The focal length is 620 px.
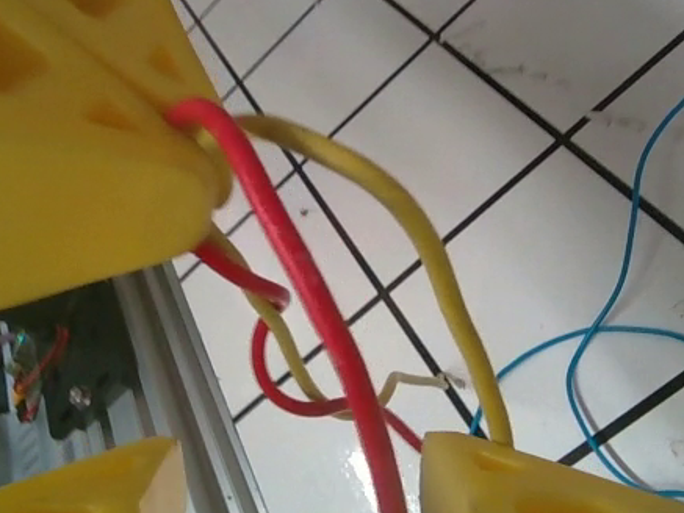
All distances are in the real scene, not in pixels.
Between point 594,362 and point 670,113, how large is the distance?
100 mm

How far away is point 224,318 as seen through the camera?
33.1 centimetres

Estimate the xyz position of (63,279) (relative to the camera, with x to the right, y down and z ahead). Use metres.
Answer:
(-0.035, 0.003, 0.075)

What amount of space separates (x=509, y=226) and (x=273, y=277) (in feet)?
0.407

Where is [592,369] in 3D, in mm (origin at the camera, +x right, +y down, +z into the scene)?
(87, 40, 225)

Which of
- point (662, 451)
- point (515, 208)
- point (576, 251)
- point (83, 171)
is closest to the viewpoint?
point (83, 171)

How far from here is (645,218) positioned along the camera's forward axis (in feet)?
0.769

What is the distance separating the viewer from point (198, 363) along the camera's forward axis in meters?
0.330

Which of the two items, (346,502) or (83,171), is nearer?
(83,171)

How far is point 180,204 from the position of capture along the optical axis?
75mm

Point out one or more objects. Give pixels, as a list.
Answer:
- red cable (321, 312)

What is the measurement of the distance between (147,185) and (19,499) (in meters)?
0.040

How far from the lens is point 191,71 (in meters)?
0.078

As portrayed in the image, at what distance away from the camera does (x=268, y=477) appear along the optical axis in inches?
10.97

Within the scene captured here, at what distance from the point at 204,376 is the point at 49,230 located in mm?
266

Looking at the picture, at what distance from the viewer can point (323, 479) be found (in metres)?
0.264

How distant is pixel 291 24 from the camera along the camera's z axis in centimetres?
39.7

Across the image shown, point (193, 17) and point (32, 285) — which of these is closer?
point (32, 285)
